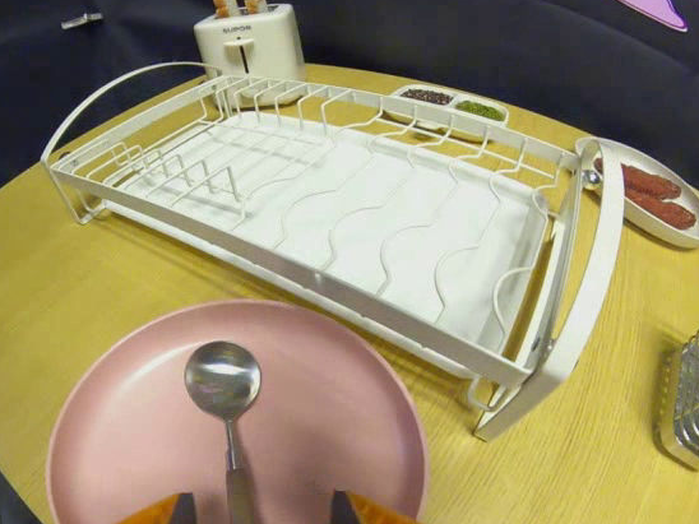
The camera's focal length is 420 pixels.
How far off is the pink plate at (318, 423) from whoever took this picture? That's 199 millimeters.
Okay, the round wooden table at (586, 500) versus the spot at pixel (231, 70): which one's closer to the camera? Looks like the round wooden table at (586, 500).
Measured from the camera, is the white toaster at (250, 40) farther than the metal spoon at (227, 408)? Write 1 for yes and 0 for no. 1
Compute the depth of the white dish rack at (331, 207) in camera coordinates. Looks like 346 millimeters.
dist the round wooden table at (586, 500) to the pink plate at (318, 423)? My estimate is 165 millimeters.
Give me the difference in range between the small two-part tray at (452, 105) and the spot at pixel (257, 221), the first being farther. Estimated 204 millimeters.
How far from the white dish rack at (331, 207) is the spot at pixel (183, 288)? Estimated: 142 millimeters.
